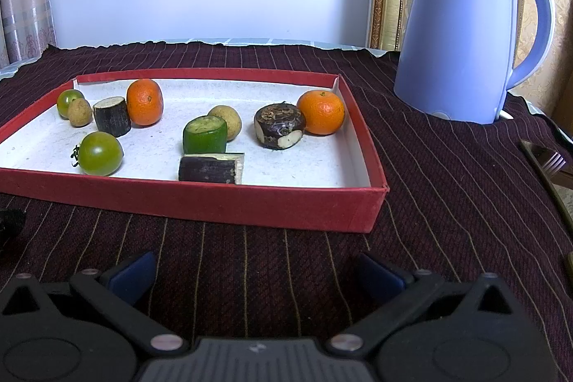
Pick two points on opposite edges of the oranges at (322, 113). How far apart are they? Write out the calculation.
Real size ≈ 3.9 cm
Endpoints: (315, 90), (330, 134)
Size in pixels = √((330 - 315)² + (134 - 90)²) = 46 px
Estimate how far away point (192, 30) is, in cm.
87.0
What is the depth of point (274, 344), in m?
0.06
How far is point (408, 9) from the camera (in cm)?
58.7
